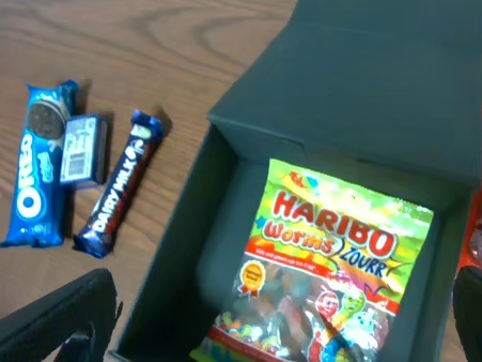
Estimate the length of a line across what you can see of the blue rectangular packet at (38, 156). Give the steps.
Physical span ~ 16.6 cm
Opposite edges: (30, 245), (45, 88)
Span in pixels = sqrt((45 - 30)**2 + (245 - 88)**2) = 158 px
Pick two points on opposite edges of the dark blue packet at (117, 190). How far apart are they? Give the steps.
Physical span ~ 14.7 cm
Opposite edges: (87, 253), (154, 116)
Span in pixels = sqrt((154 - 87)**2 + (253 - 116)**2) = 153 px
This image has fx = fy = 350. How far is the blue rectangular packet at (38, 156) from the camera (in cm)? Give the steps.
Distance from the camera = focal length * physical span / span in pixels = 350 * 16.6 / 158 = 36.8 cm
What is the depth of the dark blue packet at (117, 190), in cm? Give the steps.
Distance from the camera = focal length * physical span / span in pixels = 350 * 14.7 / 153 = 33.6 cm
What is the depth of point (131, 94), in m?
0.399
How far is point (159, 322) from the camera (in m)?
0.267
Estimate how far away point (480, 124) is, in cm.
25.6
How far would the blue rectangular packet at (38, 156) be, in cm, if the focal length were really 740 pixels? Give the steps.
Distance from the camera = focal length * physical span / span in pixels = 740 * 16.6 / 158 = 77.7 cm
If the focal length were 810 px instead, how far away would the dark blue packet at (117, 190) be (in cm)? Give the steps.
Distance from the camera = focal length * physical span / span in pixels = 810 * 14.7 / 153 = 77.8 cm
